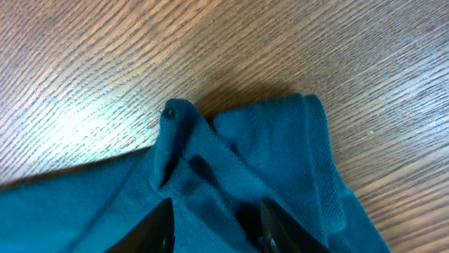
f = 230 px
lateral offset of the blue fabric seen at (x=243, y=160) from the gripper fingers in cm?
Right by 1.0 cm.

in the cam frame, jaws up or down toward the blue fabric
Up.

Estimate how much forward motion is left before the fingertips draw even with the blue fabric. I need it in cm.
1.8 cm.

